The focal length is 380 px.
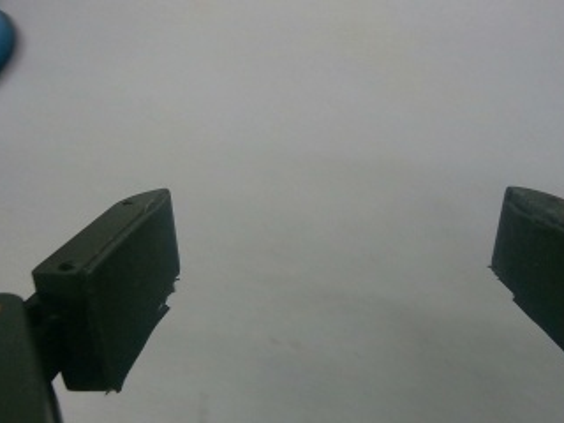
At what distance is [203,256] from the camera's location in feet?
0.501

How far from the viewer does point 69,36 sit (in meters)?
0.258

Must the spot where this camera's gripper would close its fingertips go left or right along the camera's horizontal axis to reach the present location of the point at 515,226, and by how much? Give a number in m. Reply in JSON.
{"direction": "right", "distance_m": 0.038}

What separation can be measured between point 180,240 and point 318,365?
73 millimetres

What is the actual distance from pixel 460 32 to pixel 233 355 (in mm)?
212

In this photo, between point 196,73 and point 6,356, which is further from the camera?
point 196,73

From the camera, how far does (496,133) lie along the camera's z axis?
17.1cm

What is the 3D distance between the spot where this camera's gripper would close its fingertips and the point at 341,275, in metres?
0.035

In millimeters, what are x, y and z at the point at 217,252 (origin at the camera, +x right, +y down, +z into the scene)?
(-25, 16, 153)

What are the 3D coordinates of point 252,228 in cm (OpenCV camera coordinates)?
(-1.1, 0.7, 15.7)

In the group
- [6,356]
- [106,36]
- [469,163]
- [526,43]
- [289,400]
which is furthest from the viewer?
[106,36]

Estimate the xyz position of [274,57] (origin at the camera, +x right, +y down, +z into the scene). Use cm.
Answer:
(-0.4, -8.8, 21.9)

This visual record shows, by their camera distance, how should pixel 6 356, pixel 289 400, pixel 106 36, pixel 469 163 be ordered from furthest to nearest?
pixel 106 36, pixel 469 163, pixel 289 400, pixel 6 356

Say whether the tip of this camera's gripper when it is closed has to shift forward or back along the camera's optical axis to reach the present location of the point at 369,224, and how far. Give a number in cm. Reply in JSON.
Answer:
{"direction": "forward", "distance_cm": 4.1}

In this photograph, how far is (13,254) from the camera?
164 mm

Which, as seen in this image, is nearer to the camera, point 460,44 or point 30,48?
point 460,44

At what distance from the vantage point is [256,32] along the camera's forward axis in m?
0.236

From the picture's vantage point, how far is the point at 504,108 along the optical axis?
18.0cm

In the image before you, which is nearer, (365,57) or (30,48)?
(365,57)

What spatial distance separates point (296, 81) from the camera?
20.6cm

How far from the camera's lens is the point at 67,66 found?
23.8 centimetres

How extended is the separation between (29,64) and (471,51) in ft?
0.862

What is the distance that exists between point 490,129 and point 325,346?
0.415 ft

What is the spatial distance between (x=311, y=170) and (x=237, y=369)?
0.287ft

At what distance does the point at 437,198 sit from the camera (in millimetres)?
155

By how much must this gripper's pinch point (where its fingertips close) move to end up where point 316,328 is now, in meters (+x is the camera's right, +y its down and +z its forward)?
(-0.004, 0.034, 0.020)

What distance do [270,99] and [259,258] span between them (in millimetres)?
91
